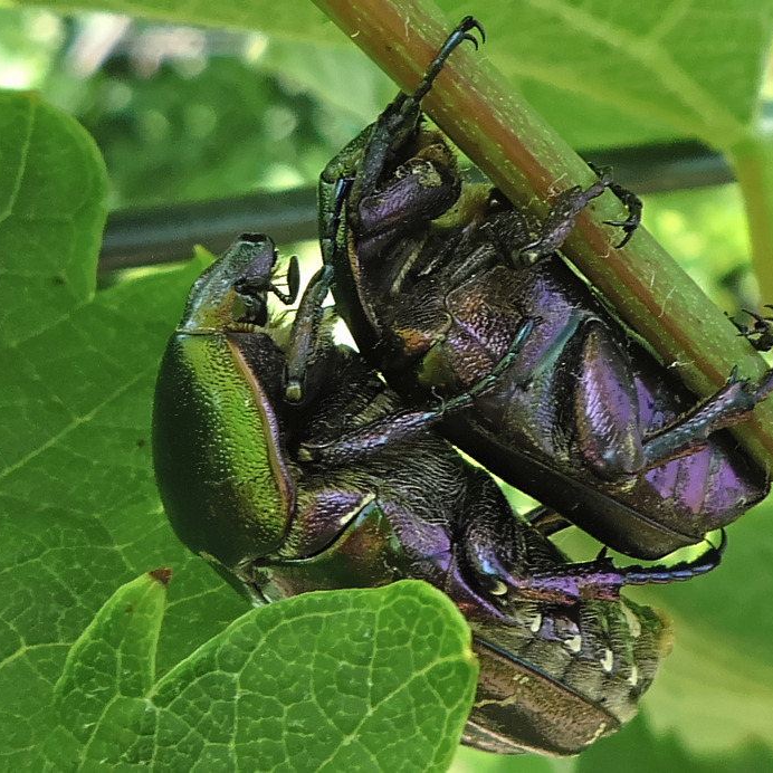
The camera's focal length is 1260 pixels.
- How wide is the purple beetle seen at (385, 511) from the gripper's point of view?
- 13 mm.
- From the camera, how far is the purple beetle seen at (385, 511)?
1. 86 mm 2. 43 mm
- 2
